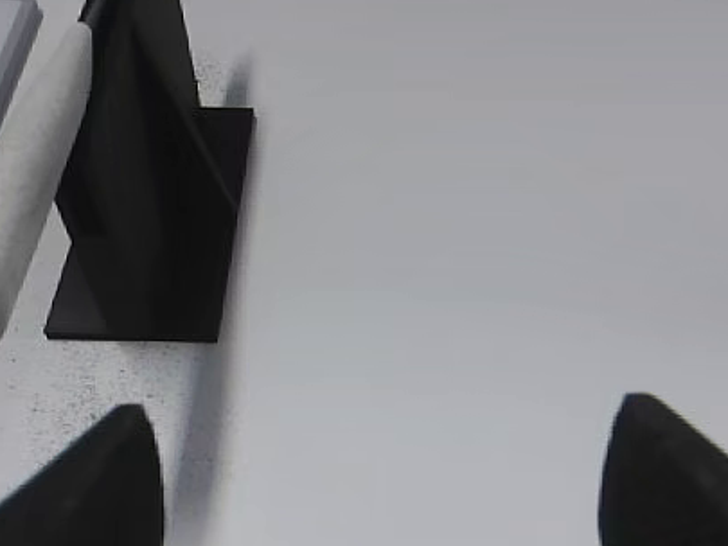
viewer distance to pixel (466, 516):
35.9 cm
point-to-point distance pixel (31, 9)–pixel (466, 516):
41.2 cm
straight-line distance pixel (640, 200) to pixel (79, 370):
29.5 cm
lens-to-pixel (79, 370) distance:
40.3 cm
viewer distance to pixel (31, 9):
55.9 cm
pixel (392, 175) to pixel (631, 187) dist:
13.0 cm
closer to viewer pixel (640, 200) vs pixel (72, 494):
Pixel (72, 494)
